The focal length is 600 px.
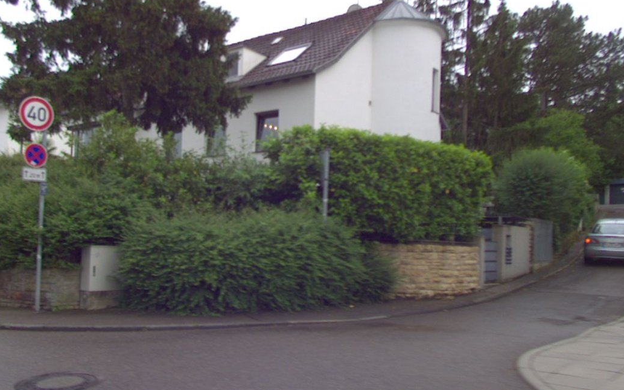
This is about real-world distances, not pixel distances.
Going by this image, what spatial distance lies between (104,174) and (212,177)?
9.35 ft

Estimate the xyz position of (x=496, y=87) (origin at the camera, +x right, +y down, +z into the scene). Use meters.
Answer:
(11.12, -6.34, 38.32)

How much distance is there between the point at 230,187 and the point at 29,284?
4663 millimetres

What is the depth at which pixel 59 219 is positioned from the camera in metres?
10.2

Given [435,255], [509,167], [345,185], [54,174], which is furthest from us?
[509,167]

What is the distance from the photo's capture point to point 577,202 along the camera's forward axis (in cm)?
2324

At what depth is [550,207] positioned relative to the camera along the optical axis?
19382 mm

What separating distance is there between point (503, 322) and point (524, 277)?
7.20 m

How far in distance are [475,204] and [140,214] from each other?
338 inches

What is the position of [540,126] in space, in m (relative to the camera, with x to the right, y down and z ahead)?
(13.02, -3.78, 36.30)

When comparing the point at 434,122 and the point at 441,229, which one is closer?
the point at 441,229

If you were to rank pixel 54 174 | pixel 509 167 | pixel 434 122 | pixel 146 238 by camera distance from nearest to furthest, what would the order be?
pixel 146 238 → pixel 54 174 → pixel 509 167 → pixel 434 122

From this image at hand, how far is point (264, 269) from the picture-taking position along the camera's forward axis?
10.3 m

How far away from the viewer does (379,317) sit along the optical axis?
11.1m

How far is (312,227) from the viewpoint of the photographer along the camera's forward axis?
11.3 meters

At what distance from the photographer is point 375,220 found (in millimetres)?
13168

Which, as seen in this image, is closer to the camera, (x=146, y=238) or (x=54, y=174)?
(x=146, y=238)

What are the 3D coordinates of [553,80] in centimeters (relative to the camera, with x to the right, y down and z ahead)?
(1703, -786, 4509)

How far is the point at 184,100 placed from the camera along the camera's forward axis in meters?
15.4

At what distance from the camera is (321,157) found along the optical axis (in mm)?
12305

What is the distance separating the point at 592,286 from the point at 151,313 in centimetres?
1236

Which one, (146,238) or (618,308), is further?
(618,308)

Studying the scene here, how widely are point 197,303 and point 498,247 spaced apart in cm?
983
